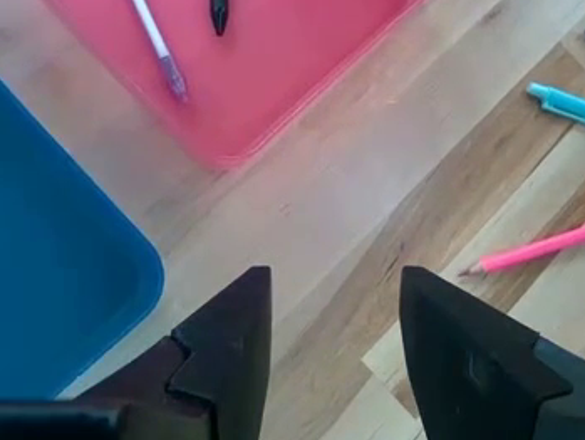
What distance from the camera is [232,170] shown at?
0.942 ft

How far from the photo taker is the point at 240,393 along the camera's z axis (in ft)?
0.229

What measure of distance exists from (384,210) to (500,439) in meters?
0.235

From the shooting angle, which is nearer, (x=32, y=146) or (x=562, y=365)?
(x=562, y=365)

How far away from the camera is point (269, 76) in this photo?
29.7cm

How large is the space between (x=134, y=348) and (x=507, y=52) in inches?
10.76

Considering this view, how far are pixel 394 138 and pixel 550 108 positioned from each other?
0.339ft

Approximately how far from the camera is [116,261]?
0.887ft

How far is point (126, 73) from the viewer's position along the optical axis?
0.925 ft

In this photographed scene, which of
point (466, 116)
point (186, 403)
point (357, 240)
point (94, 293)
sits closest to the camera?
point (186, 403)

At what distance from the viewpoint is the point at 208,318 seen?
8.0 centimetres

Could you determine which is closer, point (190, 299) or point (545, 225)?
point (190, 299)

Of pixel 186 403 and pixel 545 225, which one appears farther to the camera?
pixel 545 225

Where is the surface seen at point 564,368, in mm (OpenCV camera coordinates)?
(33, 18, 67)

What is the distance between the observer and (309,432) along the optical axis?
0.916ft

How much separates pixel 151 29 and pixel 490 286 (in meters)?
0.233

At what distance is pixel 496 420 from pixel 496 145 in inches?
10.88

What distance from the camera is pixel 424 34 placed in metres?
0.319

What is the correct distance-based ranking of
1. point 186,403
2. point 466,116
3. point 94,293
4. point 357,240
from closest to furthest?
point 186,403, point 94,293, point 357,240, point 466,116

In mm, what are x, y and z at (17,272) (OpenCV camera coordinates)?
(-132, 25, 261)

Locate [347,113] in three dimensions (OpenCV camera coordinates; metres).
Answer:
(0.031, -0.060, 0.304)

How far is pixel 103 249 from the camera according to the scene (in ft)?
0.885

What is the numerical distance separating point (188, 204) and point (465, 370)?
21.9 cm
